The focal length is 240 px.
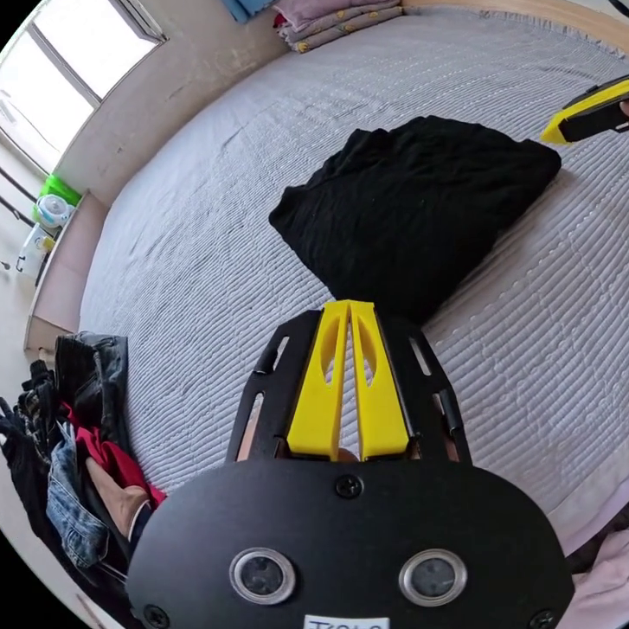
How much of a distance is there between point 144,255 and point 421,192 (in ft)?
2.633

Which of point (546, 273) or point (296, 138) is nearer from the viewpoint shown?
point (546, 273)

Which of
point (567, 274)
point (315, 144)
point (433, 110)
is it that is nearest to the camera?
point (567, 274)

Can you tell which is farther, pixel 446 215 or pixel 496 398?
pixel 446 215

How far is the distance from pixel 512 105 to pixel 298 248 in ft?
1.638

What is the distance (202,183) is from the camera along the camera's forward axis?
0.639m

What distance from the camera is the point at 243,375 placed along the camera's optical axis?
12.68 inches

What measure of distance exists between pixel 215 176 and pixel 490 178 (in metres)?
0.682

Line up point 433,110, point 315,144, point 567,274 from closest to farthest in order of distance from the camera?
point 567,274 → point 433,110 → point 315,144

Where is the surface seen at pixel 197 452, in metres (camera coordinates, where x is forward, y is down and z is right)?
(0.324, 0.210, -0.184)

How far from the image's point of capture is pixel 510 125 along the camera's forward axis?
0.238m

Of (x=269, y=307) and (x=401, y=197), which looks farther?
(x=269, y=307)

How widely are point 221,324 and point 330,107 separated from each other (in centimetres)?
58.1

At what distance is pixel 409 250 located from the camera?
235 millimetres

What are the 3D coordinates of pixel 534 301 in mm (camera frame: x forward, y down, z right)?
(175, -8, 214)

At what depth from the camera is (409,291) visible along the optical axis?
22.5 centimetres

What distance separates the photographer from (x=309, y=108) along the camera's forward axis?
532 mm

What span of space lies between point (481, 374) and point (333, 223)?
24.0 centimetres

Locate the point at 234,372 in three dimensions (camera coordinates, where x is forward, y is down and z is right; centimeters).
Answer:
(33.3, 8.1, -11.4)

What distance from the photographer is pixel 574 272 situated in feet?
0.511

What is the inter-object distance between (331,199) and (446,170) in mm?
162

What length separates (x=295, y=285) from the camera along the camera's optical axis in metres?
0.328

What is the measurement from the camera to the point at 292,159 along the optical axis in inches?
18.00
